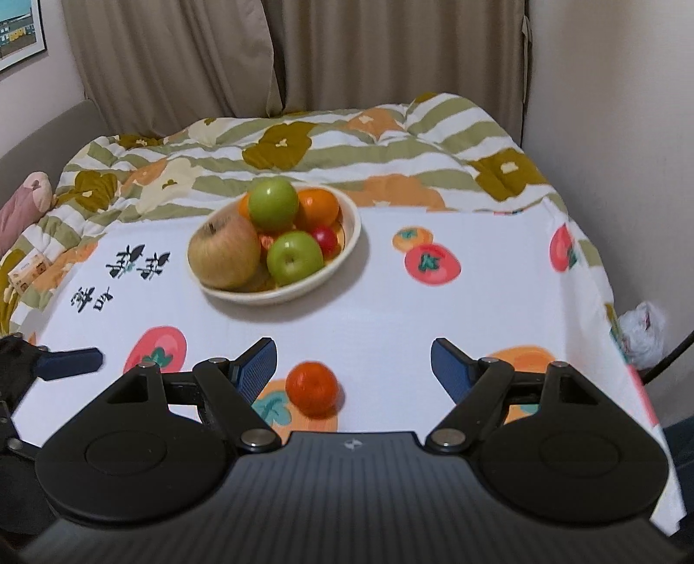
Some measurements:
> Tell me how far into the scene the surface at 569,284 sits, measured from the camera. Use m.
0.259 metres.
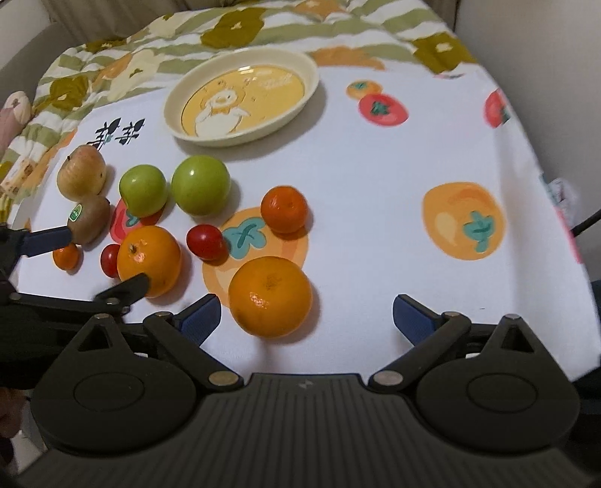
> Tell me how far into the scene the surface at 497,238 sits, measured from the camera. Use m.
0.216 metres.
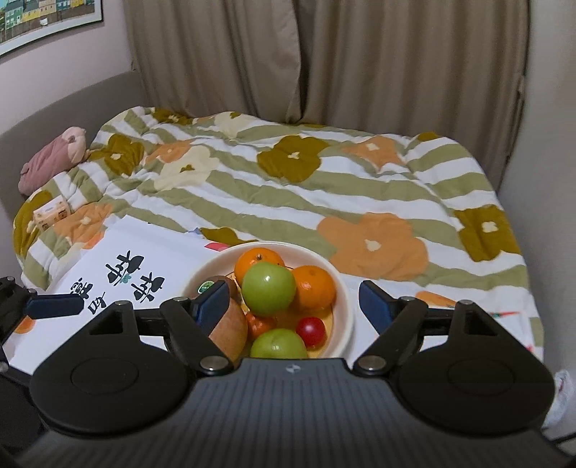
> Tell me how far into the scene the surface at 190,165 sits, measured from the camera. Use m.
0.957 metres.
